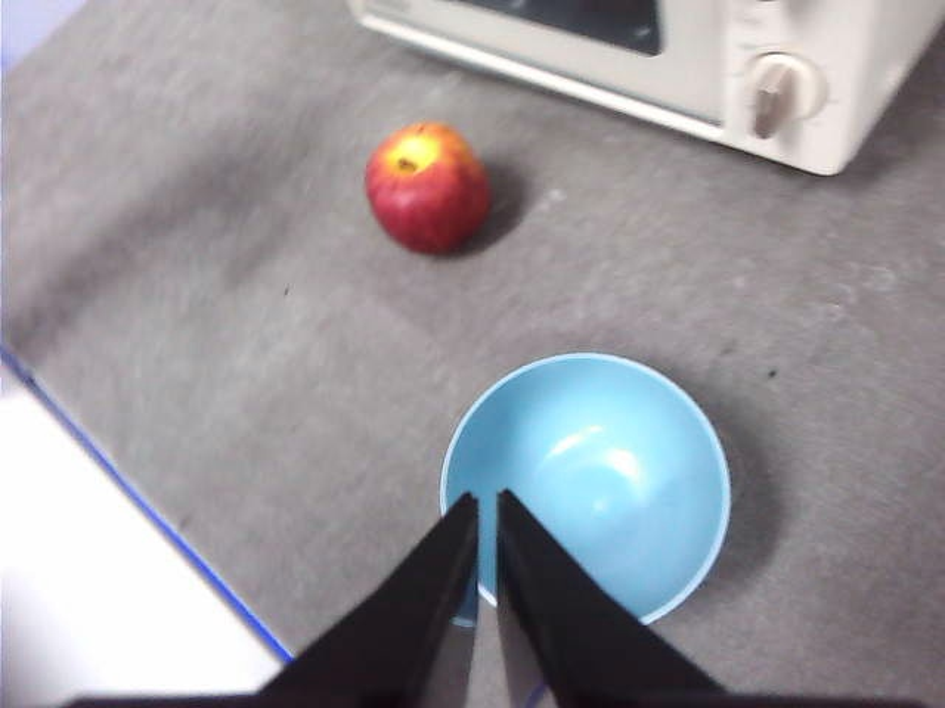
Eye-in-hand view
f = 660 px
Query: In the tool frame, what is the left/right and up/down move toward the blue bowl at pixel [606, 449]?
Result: right: 0.060 m, then down: 0.092 m
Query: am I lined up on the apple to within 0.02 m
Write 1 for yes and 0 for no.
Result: 0
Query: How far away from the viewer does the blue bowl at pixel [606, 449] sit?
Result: 0.329 m
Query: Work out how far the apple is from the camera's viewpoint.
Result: 0.374 m
